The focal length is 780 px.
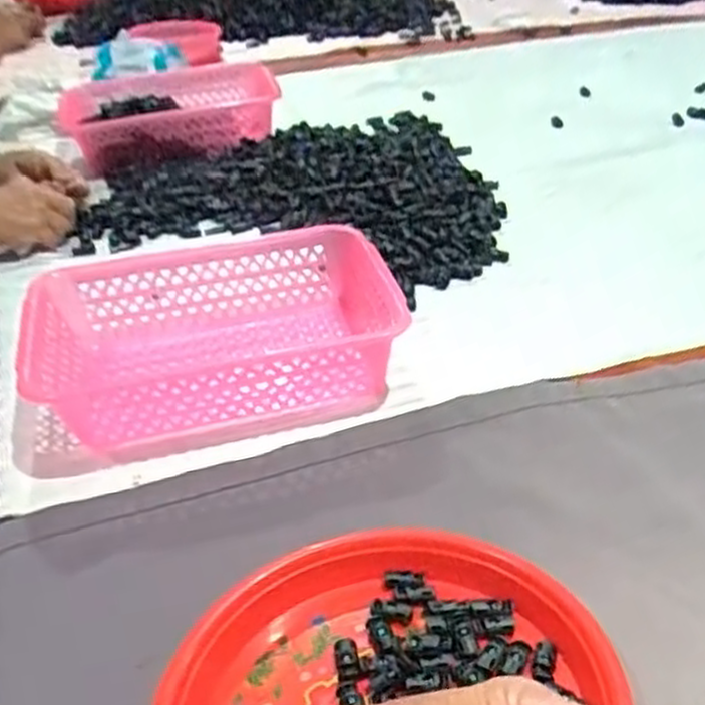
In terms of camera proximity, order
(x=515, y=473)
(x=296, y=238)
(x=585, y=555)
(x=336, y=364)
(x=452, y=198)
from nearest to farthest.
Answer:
(x=585, y=555) → (x=515, y=473) → (x=336, y=364) → (x=296, y=238) → (x=452, y=198)

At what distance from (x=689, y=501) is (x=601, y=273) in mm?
352

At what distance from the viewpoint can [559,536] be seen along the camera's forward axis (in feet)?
1.804

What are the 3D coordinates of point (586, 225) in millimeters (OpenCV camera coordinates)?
(277, -145, 932)

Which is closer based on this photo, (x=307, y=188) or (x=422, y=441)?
(x=422, y=441)

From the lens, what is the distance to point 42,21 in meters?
1.926

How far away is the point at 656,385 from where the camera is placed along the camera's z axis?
672 millimetres

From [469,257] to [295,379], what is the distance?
33.0cm

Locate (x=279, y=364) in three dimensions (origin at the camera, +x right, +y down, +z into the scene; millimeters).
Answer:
(-56, 13, 639)

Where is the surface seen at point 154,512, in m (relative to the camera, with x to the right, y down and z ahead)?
(-0.147, 0.123, 0.593)

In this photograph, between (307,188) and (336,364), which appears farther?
(307,188)

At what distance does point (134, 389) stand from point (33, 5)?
1.584m

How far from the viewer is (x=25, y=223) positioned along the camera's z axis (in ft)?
3.256

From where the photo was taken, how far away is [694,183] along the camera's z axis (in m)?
1.018

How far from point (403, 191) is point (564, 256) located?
21.4 cm

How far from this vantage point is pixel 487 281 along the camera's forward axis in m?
0.869

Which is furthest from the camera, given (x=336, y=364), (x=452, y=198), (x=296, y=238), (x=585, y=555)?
(x=452, y=198)

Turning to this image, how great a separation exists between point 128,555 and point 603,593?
1.112 ft

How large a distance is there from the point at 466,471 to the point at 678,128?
2.734 ft

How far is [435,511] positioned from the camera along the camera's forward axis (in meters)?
0.573

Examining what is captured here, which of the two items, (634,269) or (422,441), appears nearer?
(422,441)

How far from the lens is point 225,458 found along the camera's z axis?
63.6 cm

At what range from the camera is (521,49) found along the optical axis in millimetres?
1667
